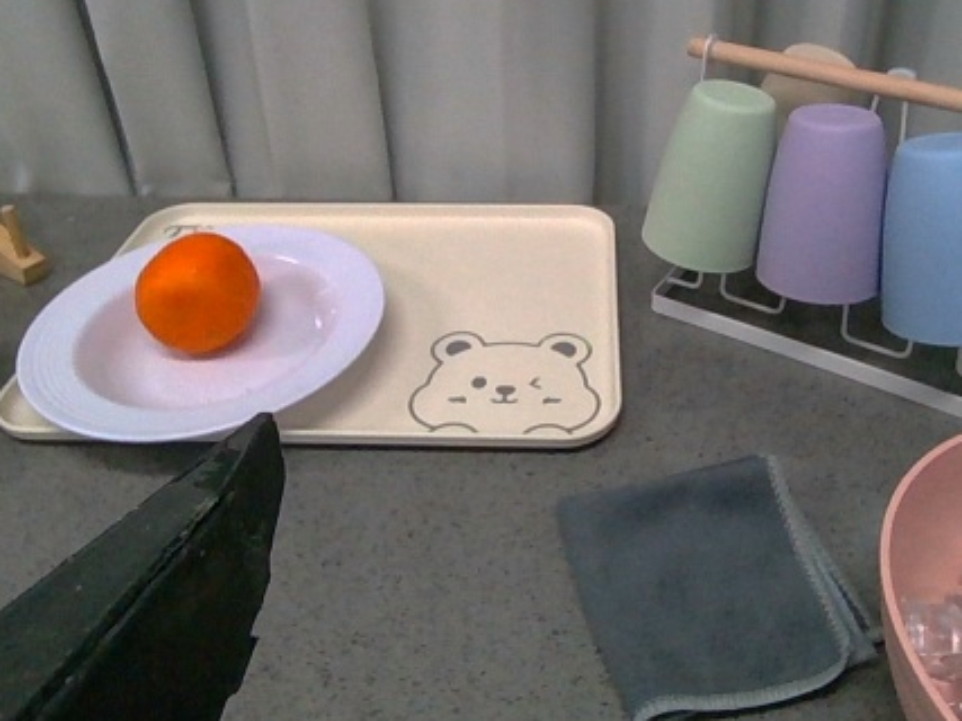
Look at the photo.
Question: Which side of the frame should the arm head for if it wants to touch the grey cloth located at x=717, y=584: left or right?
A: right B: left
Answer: A

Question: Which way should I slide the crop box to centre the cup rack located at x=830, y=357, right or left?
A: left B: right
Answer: B

